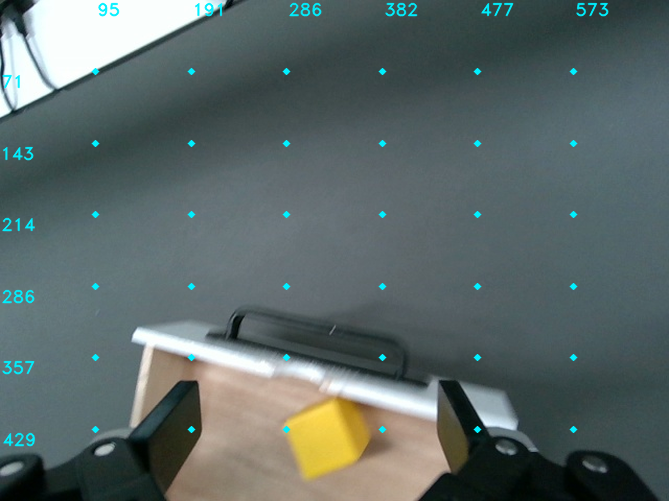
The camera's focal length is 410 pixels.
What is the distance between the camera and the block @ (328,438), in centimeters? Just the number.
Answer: 33.4
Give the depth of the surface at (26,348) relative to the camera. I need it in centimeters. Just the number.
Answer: 61.4
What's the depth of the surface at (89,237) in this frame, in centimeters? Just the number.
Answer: 58.4
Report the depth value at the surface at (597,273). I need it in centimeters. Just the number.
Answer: 41.1
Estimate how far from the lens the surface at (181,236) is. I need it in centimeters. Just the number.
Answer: 54.2
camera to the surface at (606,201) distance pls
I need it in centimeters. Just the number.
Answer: 40.9
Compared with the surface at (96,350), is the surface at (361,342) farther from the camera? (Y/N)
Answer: N
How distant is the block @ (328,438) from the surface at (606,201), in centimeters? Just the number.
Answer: 35.7
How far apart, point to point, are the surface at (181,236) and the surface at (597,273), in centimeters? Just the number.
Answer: 49.6
